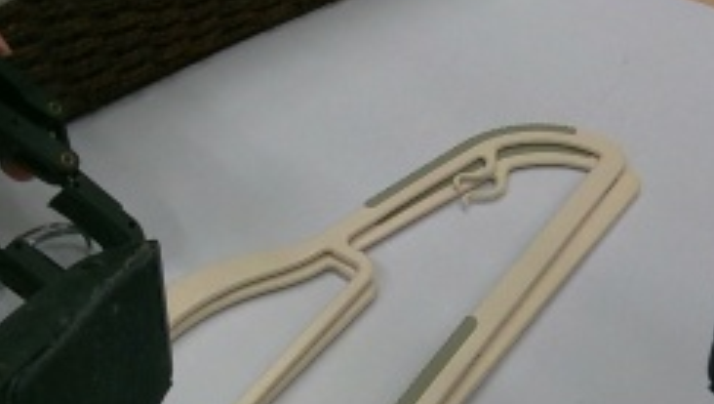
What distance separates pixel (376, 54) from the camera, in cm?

40.5 centimeters

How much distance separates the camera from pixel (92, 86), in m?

0.367 meters

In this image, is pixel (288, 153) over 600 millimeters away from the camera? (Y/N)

N

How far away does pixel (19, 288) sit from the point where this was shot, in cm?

24.0 centimeters

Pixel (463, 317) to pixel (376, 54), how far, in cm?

21.2 centimeters

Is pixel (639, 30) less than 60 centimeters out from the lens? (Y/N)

Y

